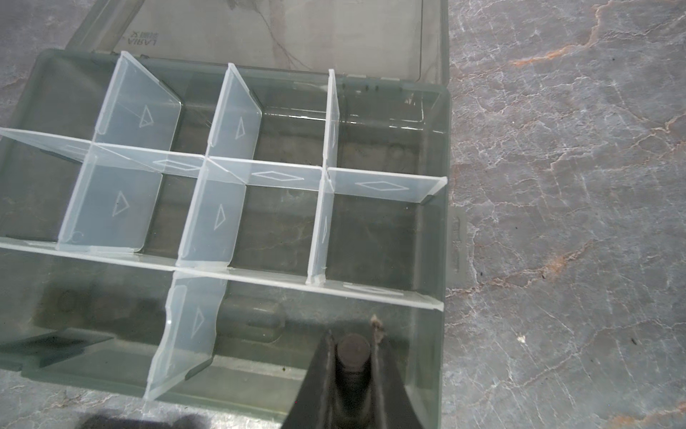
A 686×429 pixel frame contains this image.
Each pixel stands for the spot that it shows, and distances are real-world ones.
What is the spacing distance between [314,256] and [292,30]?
0.698 feet

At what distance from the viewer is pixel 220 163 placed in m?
0.152

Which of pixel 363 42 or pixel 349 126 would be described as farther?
pixel 363 42

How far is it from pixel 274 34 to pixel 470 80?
18.8 cm

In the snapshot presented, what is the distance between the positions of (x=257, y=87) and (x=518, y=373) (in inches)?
10.61

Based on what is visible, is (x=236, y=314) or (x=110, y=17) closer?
(x=236, y=314)

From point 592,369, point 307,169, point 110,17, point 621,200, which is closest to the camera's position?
point 307,169

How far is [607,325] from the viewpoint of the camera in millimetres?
176

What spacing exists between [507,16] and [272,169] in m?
0.263

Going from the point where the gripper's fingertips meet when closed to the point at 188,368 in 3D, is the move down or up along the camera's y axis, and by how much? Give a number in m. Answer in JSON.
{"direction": "down", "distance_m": 0.042}

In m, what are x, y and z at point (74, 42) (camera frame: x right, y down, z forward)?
(-0.265, -0.146, 0.231)

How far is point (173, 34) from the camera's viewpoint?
230mm

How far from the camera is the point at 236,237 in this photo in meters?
0.190

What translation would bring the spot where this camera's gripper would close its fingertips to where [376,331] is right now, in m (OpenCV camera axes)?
(0.015, 0.016, 0.045)

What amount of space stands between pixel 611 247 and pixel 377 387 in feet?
0.750

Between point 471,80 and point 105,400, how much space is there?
0.373 m

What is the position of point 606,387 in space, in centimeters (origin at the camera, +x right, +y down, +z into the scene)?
(17.6, 11.8, 16.8)

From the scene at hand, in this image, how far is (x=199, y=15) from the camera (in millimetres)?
239

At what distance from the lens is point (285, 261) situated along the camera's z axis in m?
0.186

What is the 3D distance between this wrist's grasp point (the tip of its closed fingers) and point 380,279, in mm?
90

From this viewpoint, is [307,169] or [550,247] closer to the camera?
[307,169]

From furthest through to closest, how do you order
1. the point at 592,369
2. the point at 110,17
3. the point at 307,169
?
the point at 110,17, the point at 592,369, the point at 307,169

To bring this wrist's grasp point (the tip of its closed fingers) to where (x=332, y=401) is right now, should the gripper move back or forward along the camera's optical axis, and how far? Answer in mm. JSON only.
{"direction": "back", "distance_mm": 22}

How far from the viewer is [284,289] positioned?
0.182 metres

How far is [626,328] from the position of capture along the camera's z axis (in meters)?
0.175

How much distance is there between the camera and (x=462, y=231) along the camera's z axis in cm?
19.1

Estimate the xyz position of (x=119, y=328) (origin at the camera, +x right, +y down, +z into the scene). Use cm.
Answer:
(-17.4, 8.5, 18.0)
